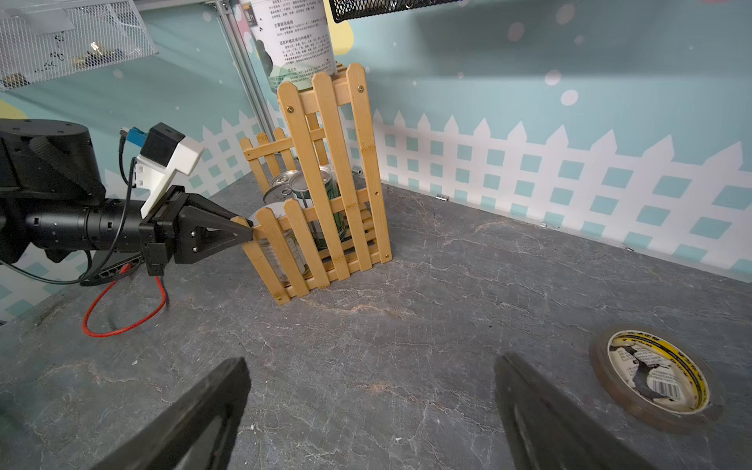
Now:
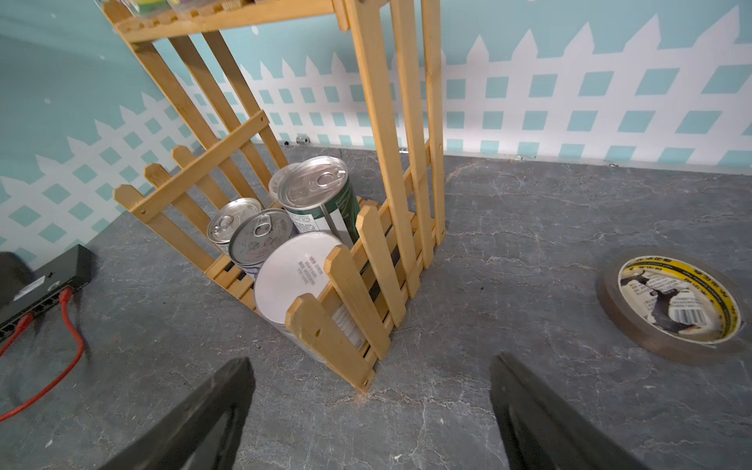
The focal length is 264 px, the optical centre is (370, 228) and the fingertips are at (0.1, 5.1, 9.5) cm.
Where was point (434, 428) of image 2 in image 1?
[431, 425]
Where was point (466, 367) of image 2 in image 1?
[465, 385]
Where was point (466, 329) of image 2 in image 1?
[471, 356]
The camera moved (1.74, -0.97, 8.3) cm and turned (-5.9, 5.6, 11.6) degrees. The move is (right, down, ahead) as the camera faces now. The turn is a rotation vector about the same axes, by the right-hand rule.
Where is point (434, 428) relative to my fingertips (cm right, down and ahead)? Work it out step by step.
Same point in image 1: (431, 425)
Lens distortion: small
Corrected for the turn = (431, 425) rotated by (5.9, -5.6, -11.6) degrees = (434, 370)
Parallax in y = 370 − 428 = -58 px
Pixels from centre = 370 − 228 = 142 px
Depth = (focal length × move down − pixels from centre × move ahead) / parallax = (264 × (-0.97) − 142 × 8.3) / (-58) = (-256.08 − 1178.6) / (-58) = -1434.68 / (-58) = 24.7 cm
Right of the camera ≈ 6.0 cm
Down from the camera ≈ 17.5 cm
Offset = (right, down, depth) − fingertips = (6.0, 17.5, 24.7) − (0.1, 5.1, 9.5) = (5.9, 12.4, 15.2) cm
If I closed now, would that point be between the fingertips? no
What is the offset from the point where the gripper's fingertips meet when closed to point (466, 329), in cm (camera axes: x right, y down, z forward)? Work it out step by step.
Same point in image 1: (471, 356)
Lens distortion: small, but non-square pixels can throw off triangulation
Estimated depth ≈ 28.5 cm
Right of the camera ≈ 10.4 cm
Down from the camera ≈ 10.3 cm
Offset = (right, down, depth) − fingertips = (10.4, 10.3, 28.5) − (0.1, 5.1, 9.5) = (10.3, 5.2, 19.0) cm
If I closed now, would that point be between the fingertips? no
